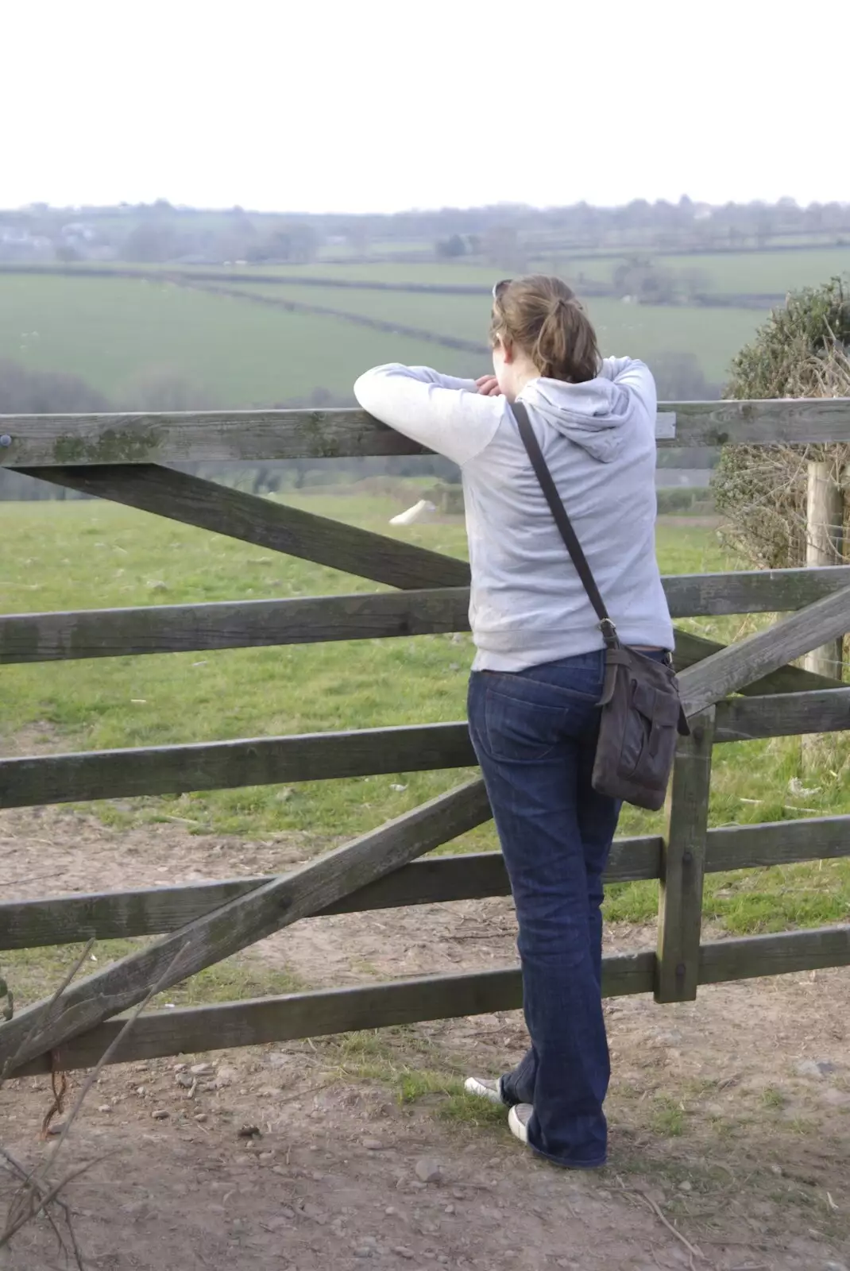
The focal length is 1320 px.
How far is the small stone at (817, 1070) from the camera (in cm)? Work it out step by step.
Endpoints: (796, 1065), (838, 1069)
Real size ≈ 12.8 cm
Apparent size = √((838 - 796)² + (1069 - 1065)²) = 42 px
Depth = focal length · real size / apparent size = 1320 · 12.8 / 42 = 402.3 cm
